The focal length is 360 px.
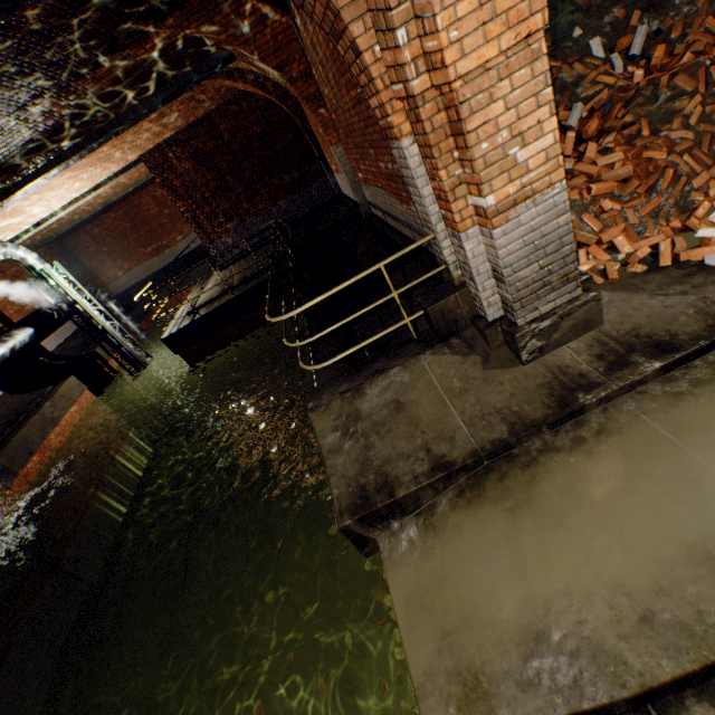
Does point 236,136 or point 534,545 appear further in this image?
point 236,136

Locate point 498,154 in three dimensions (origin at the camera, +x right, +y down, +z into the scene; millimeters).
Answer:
(1055, -1513, 2668)

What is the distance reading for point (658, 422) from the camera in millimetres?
2779

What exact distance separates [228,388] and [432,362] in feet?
33.9

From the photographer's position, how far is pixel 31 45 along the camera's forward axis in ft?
13.1

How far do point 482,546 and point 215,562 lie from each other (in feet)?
34.1

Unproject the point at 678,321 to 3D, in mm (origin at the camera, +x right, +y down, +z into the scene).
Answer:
(2887, -326, 3213)

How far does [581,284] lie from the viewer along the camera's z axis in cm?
357

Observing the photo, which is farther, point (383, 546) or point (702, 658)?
point (383, 546)

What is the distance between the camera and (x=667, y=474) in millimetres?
2496

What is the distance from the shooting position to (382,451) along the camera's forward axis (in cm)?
362

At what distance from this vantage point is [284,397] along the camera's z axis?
43.6 feet

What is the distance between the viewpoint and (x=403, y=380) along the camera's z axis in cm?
396

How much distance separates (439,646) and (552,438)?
1826 mm

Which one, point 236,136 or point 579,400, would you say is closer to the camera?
point 579,400

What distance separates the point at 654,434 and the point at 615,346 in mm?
906

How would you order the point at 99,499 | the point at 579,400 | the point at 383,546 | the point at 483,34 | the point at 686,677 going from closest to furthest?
1. the point at 686,677
2. the point at 483,34
3. the point at 579,400
4. the point at 383,546
5. the point at 99,499

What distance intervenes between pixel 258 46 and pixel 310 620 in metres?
11.1

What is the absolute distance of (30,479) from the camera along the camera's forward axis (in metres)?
10.4

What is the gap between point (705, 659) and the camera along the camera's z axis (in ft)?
5.96

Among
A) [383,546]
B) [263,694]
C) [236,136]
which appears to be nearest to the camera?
[383,546]

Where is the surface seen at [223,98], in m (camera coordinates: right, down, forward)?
(-3.86, -7.47, 10.33)

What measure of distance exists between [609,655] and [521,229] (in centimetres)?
290
